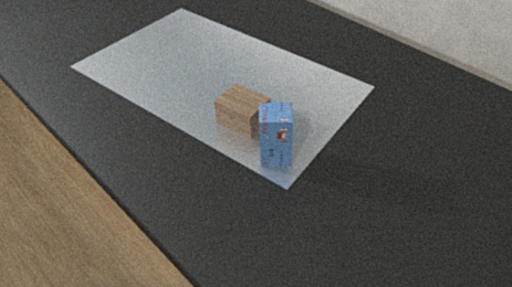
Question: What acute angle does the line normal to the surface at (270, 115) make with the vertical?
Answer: approximately 0 deg

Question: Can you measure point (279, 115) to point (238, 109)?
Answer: approximately 9.5cm

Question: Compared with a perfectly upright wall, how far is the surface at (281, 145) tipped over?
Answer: approximately 0 deg

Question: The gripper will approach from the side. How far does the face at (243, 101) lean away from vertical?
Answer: approximately 90 deg

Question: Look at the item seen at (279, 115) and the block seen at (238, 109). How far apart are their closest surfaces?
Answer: approximately 2.3cm

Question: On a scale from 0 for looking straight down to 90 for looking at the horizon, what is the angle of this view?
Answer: approximately 43 deg

